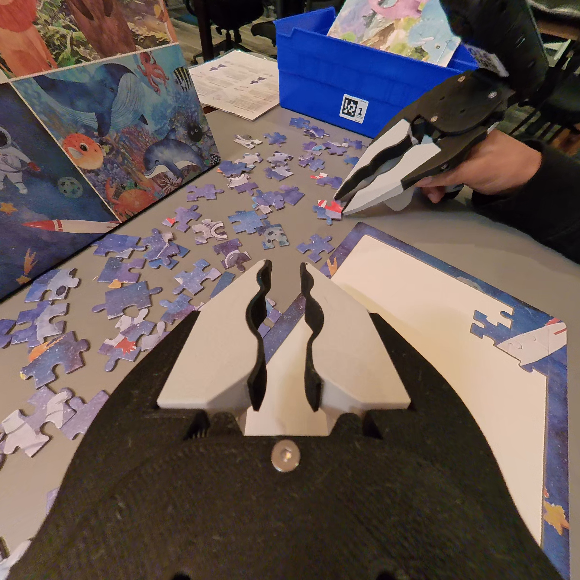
Query: Is the spot at pixel x=194, y=335 farther from the camera than the spot at pixel x=11, y=366?
1: Yes
2: No
Result: 2: No
Query: The spot at pixel x=575, y=122 vs the spot at pixel x=542, y=454: is the first one nearer the camera?
1: Yes
2: No
Result: 2: No
Query: Which is farther from the spot the photo was taken from, the spot at pixel x=464, y=163 or the spot at pixel x=267, y=398?
1: the spot at pixel x=267, y=398
2: the spot at pixel x=464, y=163
Result: 2: the spot at pixel x=464, y=163
Query: The spot at pixel x=381, y=107 — depth?
1: 36 cm
2: 53 cm
3: 77 cm
Result: 1: 36 cm
Query: How much distance lies between the spot at pixel x=11, y=366 and the spot at pixel x=464, y=163, point to point?
1: 22 cm
2: 41 cm
Result: 2: 41 cm
Query: how far is the spot at pixel x=575, y=122 from the spot at pixel x=381, y=107 in real life
1: 187 cm
2: 104 cm
Result: 1: 187 cm
